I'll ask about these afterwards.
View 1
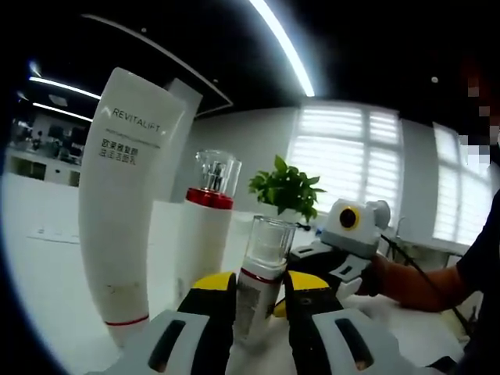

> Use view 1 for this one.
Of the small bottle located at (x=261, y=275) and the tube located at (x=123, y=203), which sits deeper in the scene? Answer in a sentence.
Comparing the small bottle located at (x=261, y=275) with the tube located at (x=123, y=203), the object at greater depth is the small bottle.
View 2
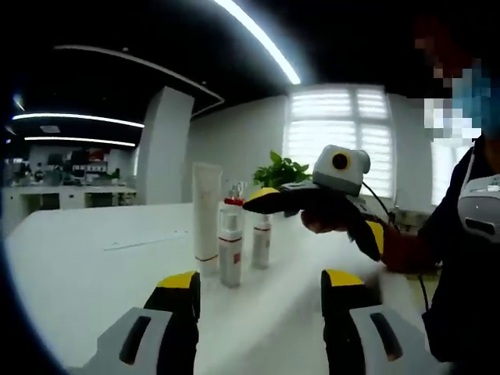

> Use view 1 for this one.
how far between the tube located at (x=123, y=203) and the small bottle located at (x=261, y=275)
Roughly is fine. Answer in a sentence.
The distance separating the tube located at (x=123, y=203) and the small bottle located at (x=261, y=275) is roughly 9 cm.
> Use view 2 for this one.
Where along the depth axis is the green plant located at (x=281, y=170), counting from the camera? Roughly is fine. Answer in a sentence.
The green plant located at (x=281, y=170) sits 99 cm from the camera.
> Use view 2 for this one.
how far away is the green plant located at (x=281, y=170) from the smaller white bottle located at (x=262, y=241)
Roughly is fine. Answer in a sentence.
The actual distance between the smaller white bottle located at (x=262, y=241) and the green plant located at (x=281, y=170) is close to 74 cm.
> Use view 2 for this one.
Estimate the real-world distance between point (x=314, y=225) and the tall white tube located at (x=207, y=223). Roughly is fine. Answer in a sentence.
The tall white tube located at (x=207, y=223) lies at a distance from point (x=314, y=225) of about 16 cm.
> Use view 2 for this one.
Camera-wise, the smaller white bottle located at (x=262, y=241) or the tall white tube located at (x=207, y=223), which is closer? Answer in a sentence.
Of the two, the smaller white bottle located at (x=262, y=241) and the tall white tube located at (x=207, y=223), the one nearest the camera is the tall white tube.
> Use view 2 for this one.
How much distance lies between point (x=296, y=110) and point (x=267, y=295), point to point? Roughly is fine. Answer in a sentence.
Going straight from point (x=296, y=110) to point (x=267, y=295) covers 286 cm.
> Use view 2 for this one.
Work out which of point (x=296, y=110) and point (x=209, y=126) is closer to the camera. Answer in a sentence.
Between point (x=296, y=110) and point (x=209, y=126), the lens is nearest to point (x=296, y=110).
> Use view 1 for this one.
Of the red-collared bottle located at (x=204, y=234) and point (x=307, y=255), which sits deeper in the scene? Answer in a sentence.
Looking at the red-collared bottle located at (x=204, y=234) and point (x=307, y=255), the one further back is point (x=307, y=255).
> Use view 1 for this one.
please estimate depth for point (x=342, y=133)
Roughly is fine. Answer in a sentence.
From the lens, point (x=342, y=133) is about 214 cm away.
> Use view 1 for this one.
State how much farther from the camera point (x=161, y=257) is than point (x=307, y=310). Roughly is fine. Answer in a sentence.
The front-to-back separation from point (x=307, y=310) back to point (x=161, y=257) is 18 cm.
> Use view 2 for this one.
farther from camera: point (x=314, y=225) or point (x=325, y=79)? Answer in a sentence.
Checking point (x=314, y=225) against point (x=325, y=79), the farther from the camera turns out to be point (x=325, y=79).
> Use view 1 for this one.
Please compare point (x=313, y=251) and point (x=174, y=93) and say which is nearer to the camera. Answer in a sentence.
Measured from the camera, the closer of point (x=313, y=251) and point (x=174, y=93) is point (x=313, y=251).
